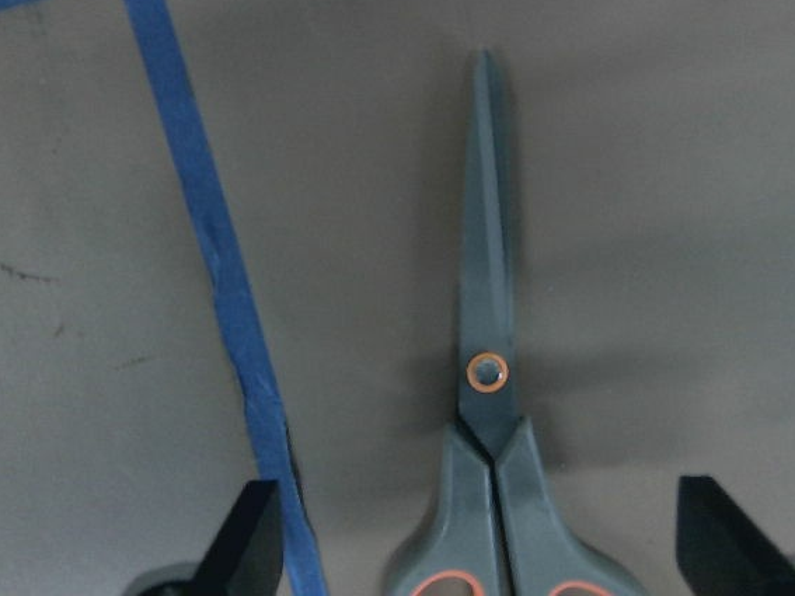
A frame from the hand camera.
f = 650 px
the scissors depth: 176 millimeters.
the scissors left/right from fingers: Right by 7 millimeters.
